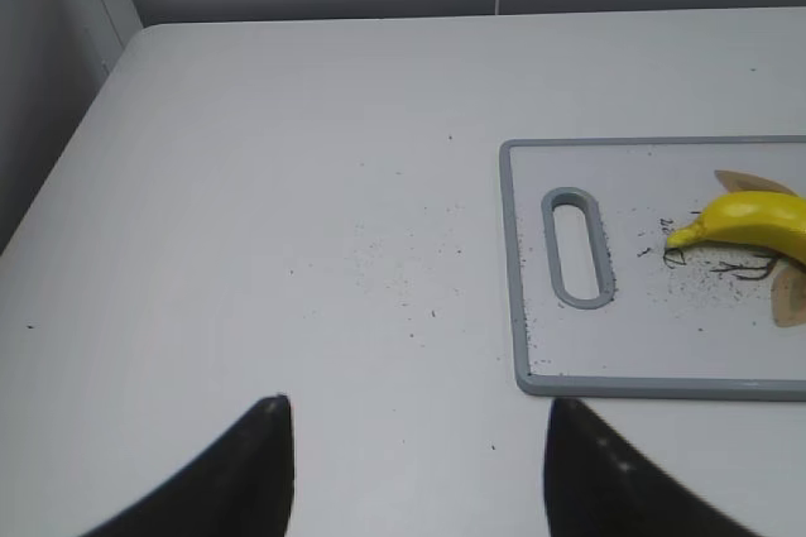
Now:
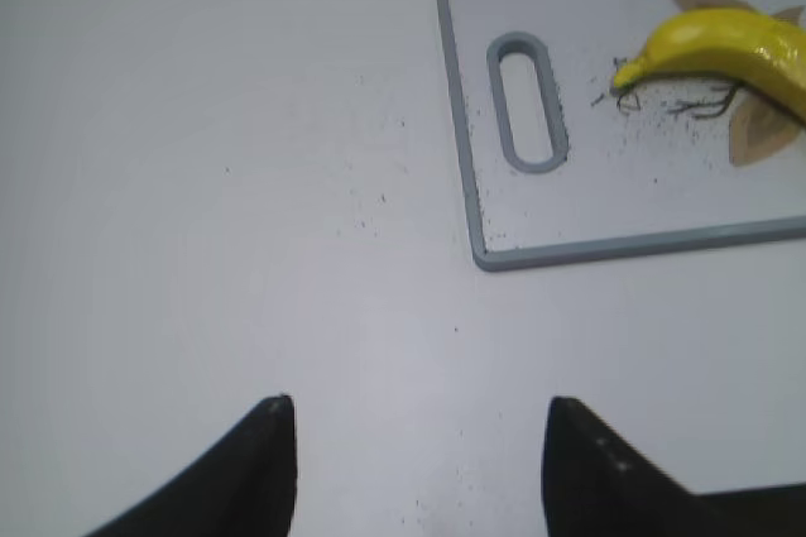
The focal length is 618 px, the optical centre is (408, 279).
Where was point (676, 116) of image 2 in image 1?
[720, 275]
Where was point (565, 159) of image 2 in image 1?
[611, 300]
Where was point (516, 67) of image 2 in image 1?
[568, 216]
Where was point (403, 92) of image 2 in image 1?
[462, 225]
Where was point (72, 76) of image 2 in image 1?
[168, 178]
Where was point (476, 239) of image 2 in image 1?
[521, 361]
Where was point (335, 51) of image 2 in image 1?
[404, 184]
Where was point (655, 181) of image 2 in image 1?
[699, 330]
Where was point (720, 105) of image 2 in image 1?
[763, 270]
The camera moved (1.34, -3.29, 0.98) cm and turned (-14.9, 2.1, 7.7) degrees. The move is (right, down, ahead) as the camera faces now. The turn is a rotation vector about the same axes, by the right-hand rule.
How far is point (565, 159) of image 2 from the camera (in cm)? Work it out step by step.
Match in image 1: (611, 300)
Lens distortion: small
Corrected for the turn = (611, 300) rotated by (14.9, -2.1, -7.7) degrees = (582, 111)
Shift in y = 111 − 159 = -48 px
Pixels from centre = 111 − 279 = -168 px
Depth = (focal length × move down − pixels from centre × move ahead) ÷ shift = (618 × (-3.29) − (-168) × 0.98) ÷ (-48) = (-2033.22 − (-164.64)) ÷ (-48) = -1868.58 ÷ (-48) = 38.9 cm
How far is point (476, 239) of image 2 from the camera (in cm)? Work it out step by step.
Match in image 1: (521, 361)
Lens distortion: small
Corrected for the turn = (521, 361) rotated by (14.9, -2.1, -7.7) degrees = (497, 185)
Shift in y = 185 − 239 = -54 px
Pixels from centre = 185 − 279 = -94 px
Depth = (focal length × move down − pixels from centre × move ahead) ÷ shift = (618 × (-3.29) − (-94) × 0.98) ÷ (-54) = (-2033.22 − (-92.12)) ÷ (-54) = -1941.1 ÷ (-54) = 35.9 cm
